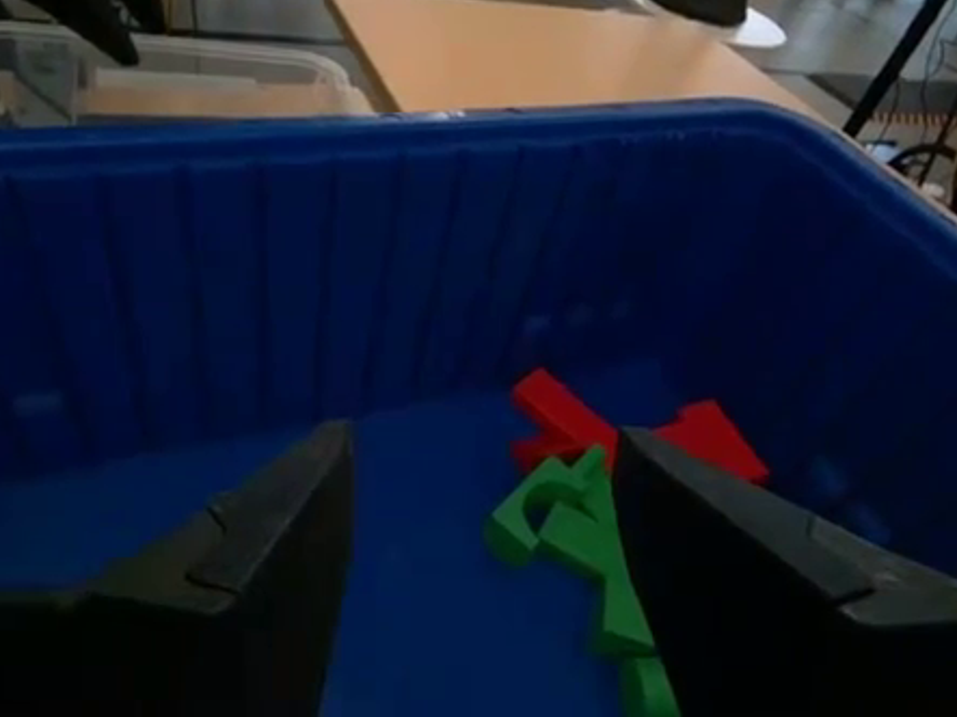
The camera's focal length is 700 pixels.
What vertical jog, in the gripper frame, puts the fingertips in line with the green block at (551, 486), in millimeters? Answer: down 174 mm
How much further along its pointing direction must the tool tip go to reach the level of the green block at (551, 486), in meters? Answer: 0.255 m
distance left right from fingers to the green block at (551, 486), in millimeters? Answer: right 66 mm
